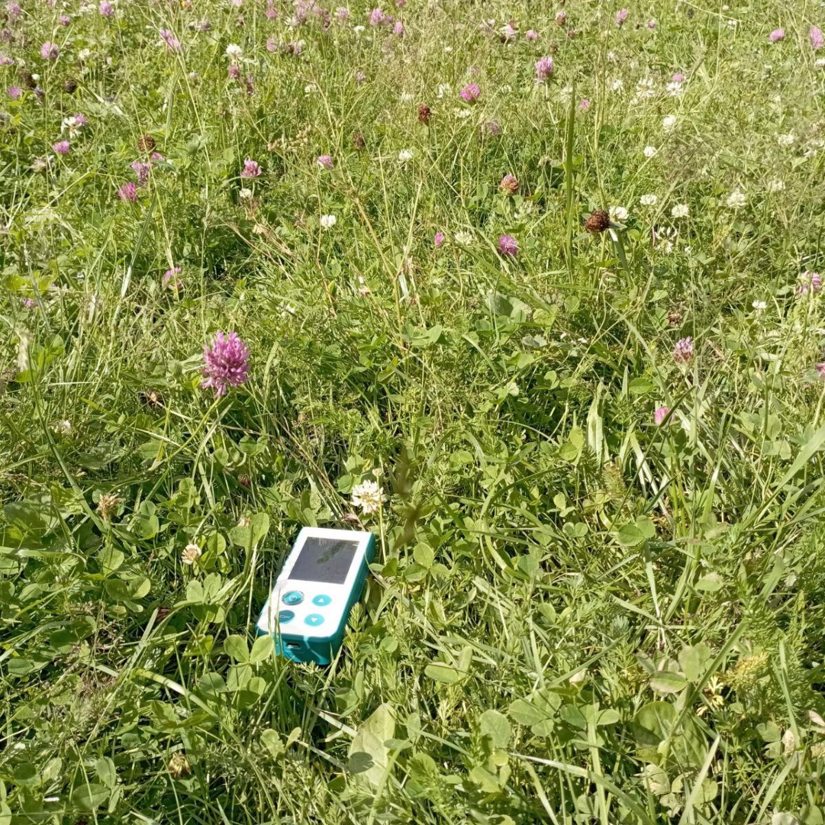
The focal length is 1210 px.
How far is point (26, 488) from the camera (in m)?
0.678
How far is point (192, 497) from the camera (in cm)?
69.5
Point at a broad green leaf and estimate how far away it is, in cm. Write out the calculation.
Position in the image: (372, 746)
Edge pixels: (363, 779), (384, 702)
Apparent span = sqrt((384 - 363)^2 + (779 - 702)^2) = 80 px
Actual span: about 3.9 cm
Distance = focal length * actual span / apparent span = 1210 * 3.9 / 80 = 59.0 cm
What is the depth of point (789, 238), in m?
0.867
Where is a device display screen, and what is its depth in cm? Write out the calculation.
Position in the image: (324, 560)
Edge pixels: (289, 570), (357, 548)
Apparent span = sqrt((357 - 289)^2 + (570 - 548)^2) = 71 px
Actual span: about 3.9 cm
Distance = focal length * actual span / apparent span = 1210 * 3.9 / 71 = 66.5 cm
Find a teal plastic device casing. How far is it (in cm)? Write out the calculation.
Position in the image: (335, 638)
Edge pixels: (292, 659), (375, 537)
Apparent span = sqrt((375 - 292)^2 + (659 - 537)^2) = 148 px
Actual span: about 7.6 cm
Distance = focal length * actual span / apparent span = 1210 * 7.6 / 148 = 62.1 cm
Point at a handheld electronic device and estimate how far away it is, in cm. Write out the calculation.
Position in the image: (317, 593)
Edge pixels: (285, 656), (346, 531)
Apparent span = sqrt((346 - 285)^2 + (656 - 531)^2) = 139 px
Actual span: about 7.4 cm
Distance = focal length * actual span / apparent span = 1210 * 7.4 / 139 = 64.4 cm
